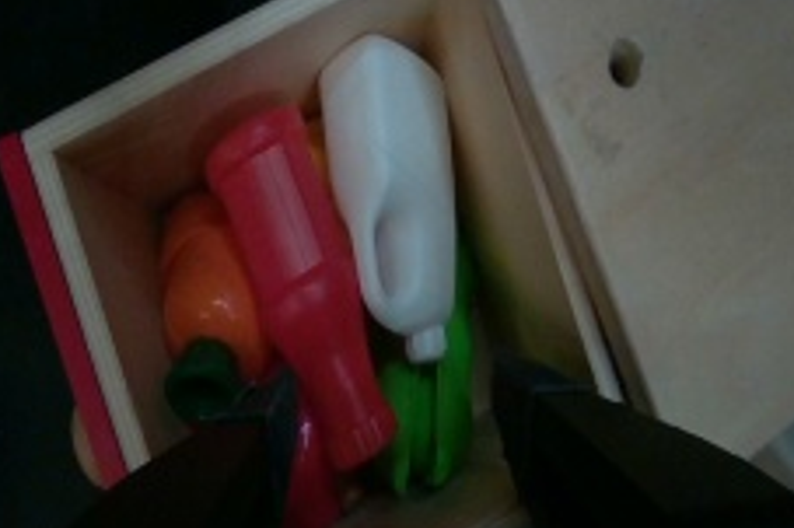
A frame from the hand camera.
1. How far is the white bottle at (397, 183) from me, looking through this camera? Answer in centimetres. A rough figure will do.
15 centimetres
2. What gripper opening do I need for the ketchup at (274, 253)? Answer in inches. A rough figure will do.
1 inch
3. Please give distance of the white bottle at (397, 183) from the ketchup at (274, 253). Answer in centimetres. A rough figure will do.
4 centimetres
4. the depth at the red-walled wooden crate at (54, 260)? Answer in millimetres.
126 millimetres
